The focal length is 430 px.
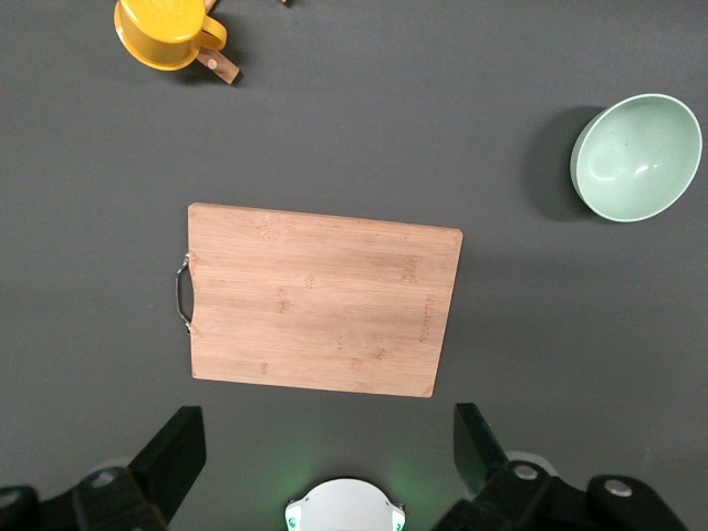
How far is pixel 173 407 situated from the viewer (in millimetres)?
605

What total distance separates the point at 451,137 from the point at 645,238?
283 mm

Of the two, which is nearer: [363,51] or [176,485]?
[176,485]

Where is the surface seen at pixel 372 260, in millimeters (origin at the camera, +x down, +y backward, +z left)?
(-12, -533, -18)

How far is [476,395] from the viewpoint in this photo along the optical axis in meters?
0.61

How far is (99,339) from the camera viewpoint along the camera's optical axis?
1.866 feet

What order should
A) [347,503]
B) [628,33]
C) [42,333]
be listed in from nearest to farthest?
[628,33] → [42,333] → [347,503]

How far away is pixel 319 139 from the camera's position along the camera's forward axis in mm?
497

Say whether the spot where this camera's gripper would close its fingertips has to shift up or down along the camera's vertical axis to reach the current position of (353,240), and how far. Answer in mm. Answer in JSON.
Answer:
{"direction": "up", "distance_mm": 98}

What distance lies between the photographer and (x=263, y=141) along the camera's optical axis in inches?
19.52

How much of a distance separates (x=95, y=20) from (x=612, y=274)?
677mm

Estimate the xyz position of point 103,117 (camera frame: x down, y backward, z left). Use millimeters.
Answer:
(-174, -484, 289)

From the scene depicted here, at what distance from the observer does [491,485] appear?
4.01 inches

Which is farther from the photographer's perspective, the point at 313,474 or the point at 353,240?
the point at 313,474

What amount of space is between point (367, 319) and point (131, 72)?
1.299 ft

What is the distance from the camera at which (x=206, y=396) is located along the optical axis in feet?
1.97

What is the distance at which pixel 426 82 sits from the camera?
0.48 m

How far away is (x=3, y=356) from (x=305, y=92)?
1.751 feet

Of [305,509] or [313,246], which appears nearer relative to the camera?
[313,246]

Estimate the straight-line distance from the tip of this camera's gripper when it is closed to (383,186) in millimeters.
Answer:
388

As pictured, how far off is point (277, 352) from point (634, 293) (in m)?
0.48

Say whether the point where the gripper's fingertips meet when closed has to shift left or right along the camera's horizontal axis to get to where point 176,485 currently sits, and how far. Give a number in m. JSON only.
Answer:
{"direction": "left", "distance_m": 0.044}

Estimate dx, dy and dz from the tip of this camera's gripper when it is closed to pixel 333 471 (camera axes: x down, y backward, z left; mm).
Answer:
(242, -481, 26)

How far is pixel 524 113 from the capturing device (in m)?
0.49

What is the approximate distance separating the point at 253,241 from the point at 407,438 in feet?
1.19

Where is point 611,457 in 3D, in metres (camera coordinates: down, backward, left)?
(0.285, -0.646, -0.386)

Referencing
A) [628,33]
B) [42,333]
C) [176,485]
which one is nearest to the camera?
[176,485]
